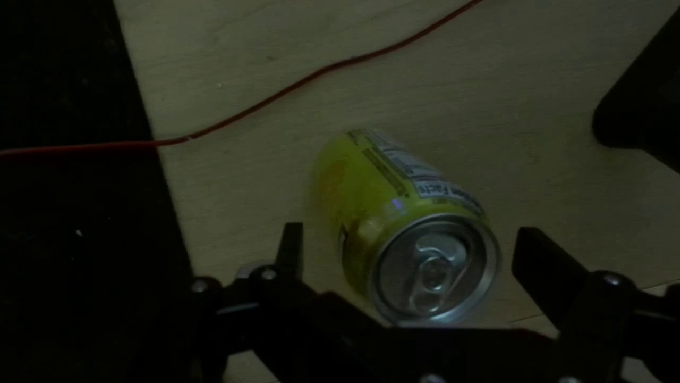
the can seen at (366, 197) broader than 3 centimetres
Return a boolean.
true
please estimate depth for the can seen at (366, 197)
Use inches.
6.4 inches
